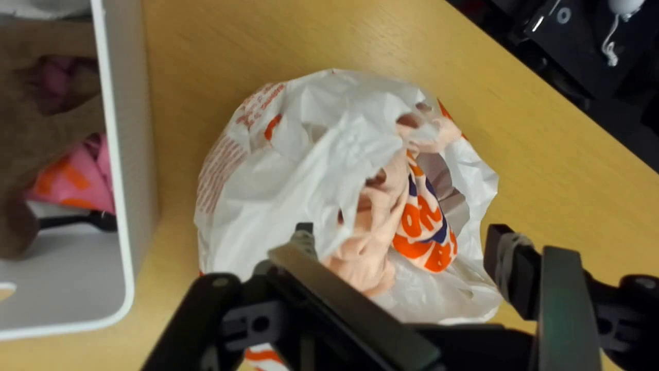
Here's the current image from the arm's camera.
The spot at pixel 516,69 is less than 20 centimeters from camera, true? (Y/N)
N
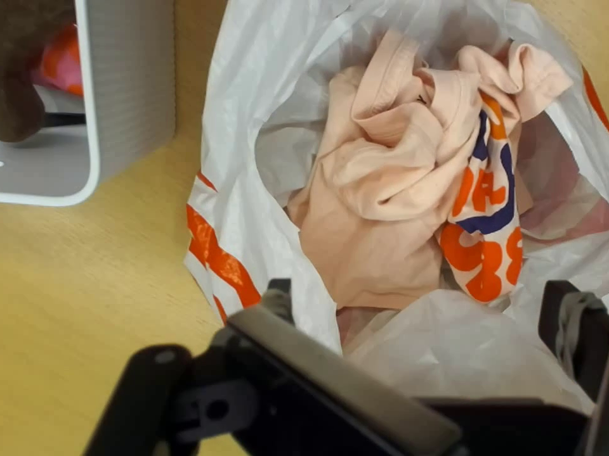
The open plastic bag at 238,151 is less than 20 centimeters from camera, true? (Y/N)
N
